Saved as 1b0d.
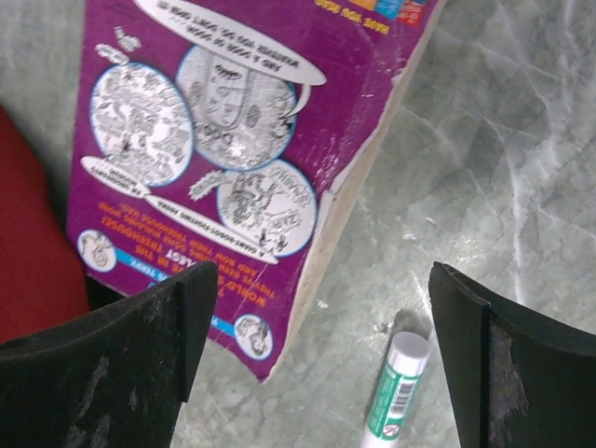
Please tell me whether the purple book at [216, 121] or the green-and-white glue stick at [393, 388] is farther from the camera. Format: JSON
{"estimate": "green-and-white glue stick"}
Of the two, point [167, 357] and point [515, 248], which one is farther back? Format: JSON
{"estimate": "point [515, 248]"}
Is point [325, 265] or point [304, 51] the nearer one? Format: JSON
{"estimate": "point [304, 51]"}
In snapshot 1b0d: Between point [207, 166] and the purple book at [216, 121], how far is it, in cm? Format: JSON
{"estimate_cm": 2.0}
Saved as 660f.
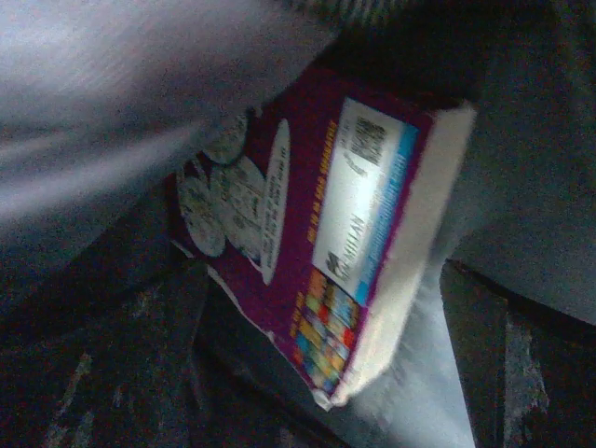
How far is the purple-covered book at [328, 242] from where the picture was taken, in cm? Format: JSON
{"estimate_cm": 14.5}
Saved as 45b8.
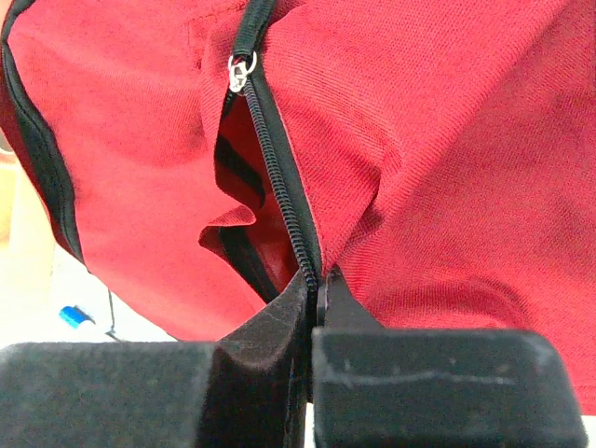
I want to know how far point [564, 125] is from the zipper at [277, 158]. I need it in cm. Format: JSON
{"estimate_cm": 13.0}
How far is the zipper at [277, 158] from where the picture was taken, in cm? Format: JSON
{"estimate_cm": 14.3}
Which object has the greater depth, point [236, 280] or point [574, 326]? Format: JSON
{"estimate": "point [236, 280]"}
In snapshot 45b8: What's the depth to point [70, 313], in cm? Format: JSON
{"estimate_cm": 43.8}
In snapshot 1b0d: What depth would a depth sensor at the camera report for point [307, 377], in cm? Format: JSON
{"estimate_cm": 23.9}
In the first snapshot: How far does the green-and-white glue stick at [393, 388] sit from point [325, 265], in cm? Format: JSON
{"estimate_cm": 7.1}
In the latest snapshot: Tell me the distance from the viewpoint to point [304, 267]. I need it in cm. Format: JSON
{"estimate_cm": 13.1}
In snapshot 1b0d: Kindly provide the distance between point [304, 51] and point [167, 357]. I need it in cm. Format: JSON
{"estimate_cm": 10.6}
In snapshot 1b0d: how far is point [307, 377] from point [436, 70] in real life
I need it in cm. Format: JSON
{"estimate_cm": 18.0}
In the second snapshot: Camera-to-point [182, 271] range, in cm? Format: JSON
{"estimate_cm": 13.5}
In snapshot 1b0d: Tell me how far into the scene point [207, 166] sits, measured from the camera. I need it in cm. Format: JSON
{"estimate_cm": 17.2}
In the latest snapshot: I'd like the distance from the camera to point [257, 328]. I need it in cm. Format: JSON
{"estimate_cm": 8.6}
